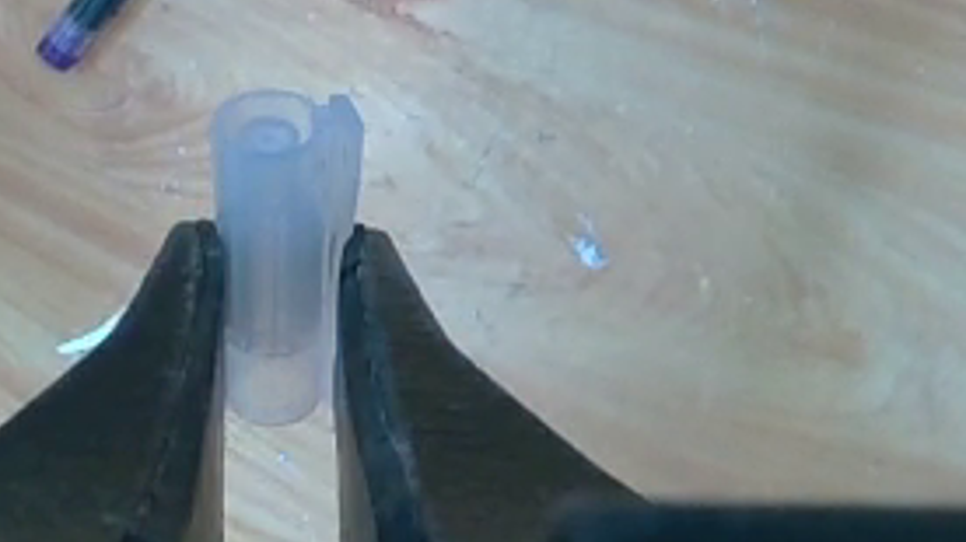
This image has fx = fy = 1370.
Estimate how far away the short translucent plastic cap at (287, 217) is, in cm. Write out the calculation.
Real size ~ 3.5 cm
Opposite edges: (287, 92), (287, 421)
Size in pixels = 421 - 92 = 329 px
Distance from the camera = focal length * real size / size in pixels = 1370 * 3.5 / 329 = 14.6 cm
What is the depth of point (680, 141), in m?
0.267
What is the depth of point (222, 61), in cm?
30.8
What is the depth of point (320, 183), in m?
0.136
